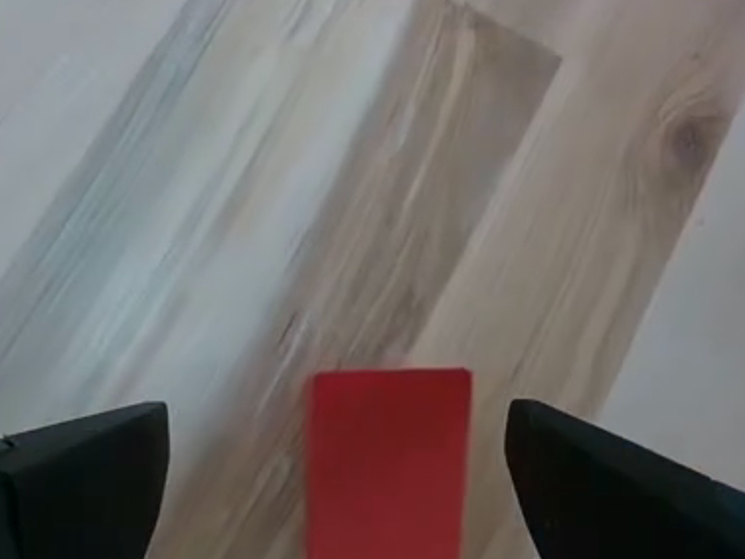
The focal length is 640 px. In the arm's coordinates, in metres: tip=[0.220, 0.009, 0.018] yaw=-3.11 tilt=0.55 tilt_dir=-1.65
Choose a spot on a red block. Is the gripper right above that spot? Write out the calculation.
Red block: at (386, 439)
Where the gripper would land: (319, 436)
Error right in the image ≈ 0.014 m
Error up in the image ≈ 0.000 m
Image right, in the arm's axes = (cos(yaw), sin(yaw)) = (cos(-3.11), sin(-3.11)) = (-1.000, -0.032)
Image up, in the arm's axes = (-sin(yaw), cos(yaw)) = (0.032, -1.000)
Move = error right × image right + error up × image up = 0.014 × (-1.000, -0.032) + 0.000 × (0.032, -1.000) = (-0.014, 0.000) m
Target = tip + move = (0.220, 0.009) + (-0.014, 0.000) = (0.206, 0.009) m
Distance to move = √((-0.014)² + 0.000²) = 0.014 m
Lined up (within 0.02 m)? 0.014 < 0.02, so yes
